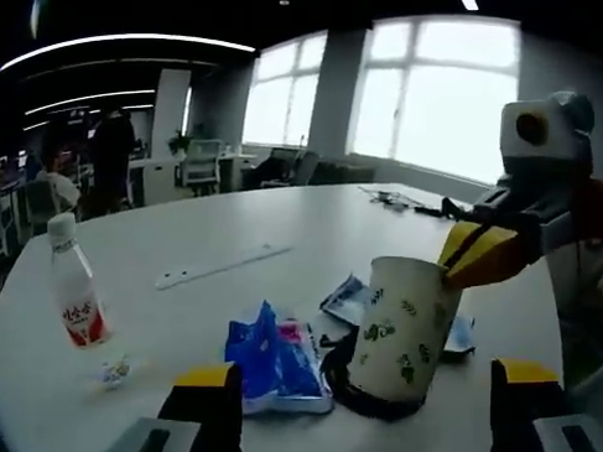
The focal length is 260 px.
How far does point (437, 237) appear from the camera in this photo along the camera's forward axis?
29.28 inches

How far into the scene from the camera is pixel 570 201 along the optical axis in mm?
103

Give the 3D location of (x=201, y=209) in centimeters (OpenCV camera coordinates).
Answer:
(-33.4, -5.8, 82.7)

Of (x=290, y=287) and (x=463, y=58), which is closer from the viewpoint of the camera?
(x=290, y=287)

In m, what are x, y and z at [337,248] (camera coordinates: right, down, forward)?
(0.082, 0.051, 0.597)

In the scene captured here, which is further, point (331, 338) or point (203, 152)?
point (203, 152)

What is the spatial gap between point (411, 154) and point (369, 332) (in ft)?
8.50

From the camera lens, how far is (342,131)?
2.90 meters

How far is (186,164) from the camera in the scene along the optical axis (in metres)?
2.87

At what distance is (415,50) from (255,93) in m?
2.78

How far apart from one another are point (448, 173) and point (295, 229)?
6.574 ft

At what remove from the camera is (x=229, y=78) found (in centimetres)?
463.8

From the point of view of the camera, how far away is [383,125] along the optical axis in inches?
101.33

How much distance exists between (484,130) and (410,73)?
98.8 centimetres

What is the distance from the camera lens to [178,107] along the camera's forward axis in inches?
184.58

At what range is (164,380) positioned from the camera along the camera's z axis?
218mm

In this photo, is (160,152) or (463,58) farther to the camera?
(160,152)
